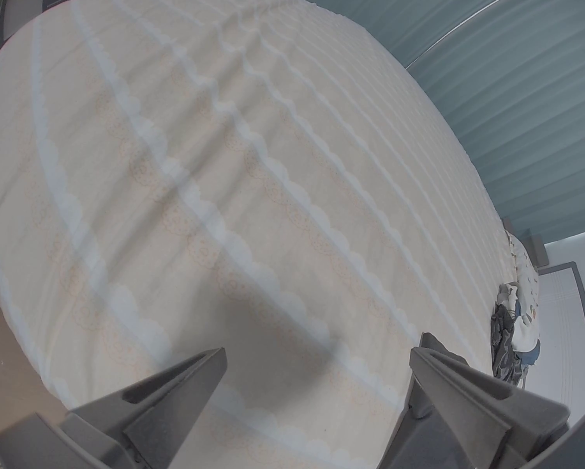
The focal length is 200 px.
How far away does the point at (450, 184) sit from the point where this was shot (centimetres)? I'd estimate 43.0 cm.
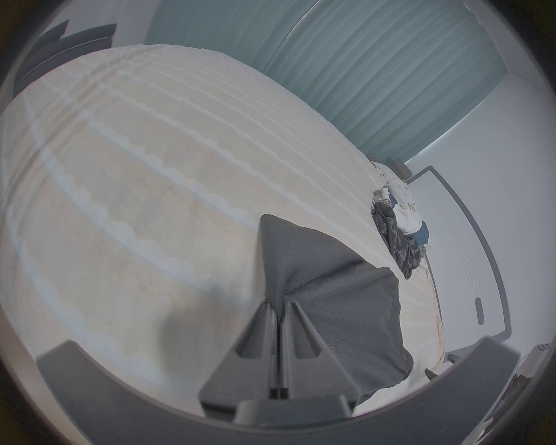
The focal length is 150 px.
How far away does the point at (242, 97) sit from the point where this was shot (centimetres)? I'd estimate 32.8 cm.
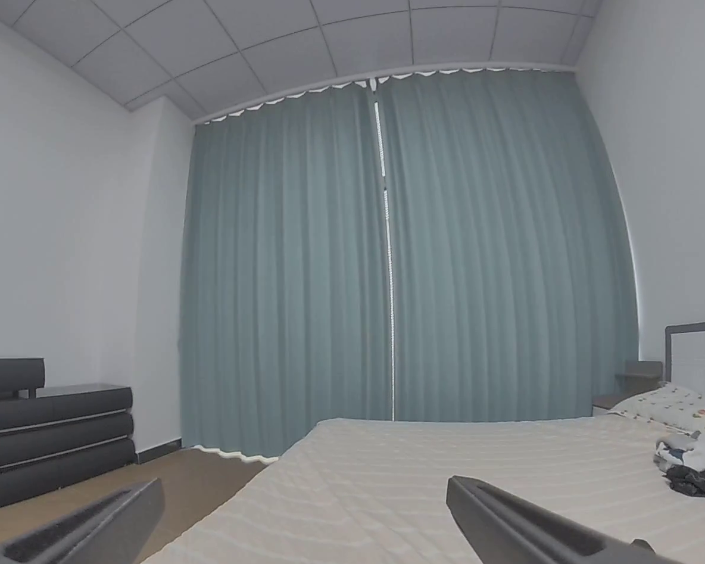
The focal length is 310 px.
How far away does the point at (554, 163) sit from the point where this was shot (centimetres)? I'd estimate 197.7 cm.
